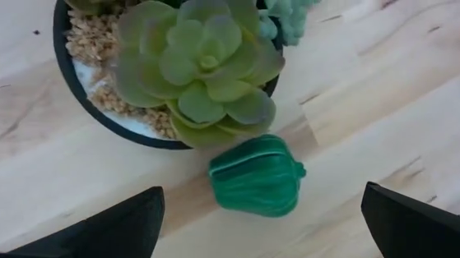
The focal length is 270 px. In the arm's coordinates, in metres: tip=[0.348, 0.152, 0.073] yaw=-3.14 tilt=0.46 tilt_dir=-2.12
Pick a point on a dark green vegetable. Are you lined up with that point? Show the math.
Dark green vegetable: at (257, 174)
Going straight down, the gripper lands at: (234, 186)
Error right in the picture ≈ 0.011 m
Error up in the picture ≈ 0.007 m
Picture right, in the arm's axes = (cos(yaw), sin(yaw)) = (cos(-3.14), sin(-3.14)) = (-1.000, -0.002)
Picture up, in the arm's axes = (-sin(yaw), cos(yaw)) = (0.002, -1.000)
Move = error right × picture right + error up × picture up = 0.011 × (-1.000, -0.002) + 0.007 × (0.002, -1.000) = (-0.011, -0.007) m
Target = tip + move = (0.348, 0.152) + (-0.011, -0.007) = (0.337, 0.145) m
Length of the move = √((-0.011)² + (-0.007)²) = 0.013 m
Lined up (within 0.02 m)? 0.013 < 0.02, so yes
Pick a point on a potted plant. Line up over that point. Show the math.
Potted plant: at (194, 75)
Going straight down, the gripper lands at: (234, 186)
Error right in the picture ≈ -0.028 m
Error up in the picture ≈ 0.047 m
Picture right, in the arm's axes = (cos(yaw), sin(yaw)) = (cos(-3.14), sin(-3.14)) = (-1.000, -0.002)
Picture up, in the arm's axes = (-sin(yaw), cos(yaw)) = (0.002, -1.000)
Move = error right × picture right + error up × picture up = -0.028 × (-1.000, -0.002) + 0.047 × (0.002, -1.000) = (0.028, -0.047) m
Target = tip + move = (0.348, 0.152) + (0.028, -0.047) = (0.376, 0.105) m
Length of the move = √(0.028² + (-0.047)²) = 0.055 m
Lined up before moving (within 0.02 m)? 0.055 ≥ 0.02, so no
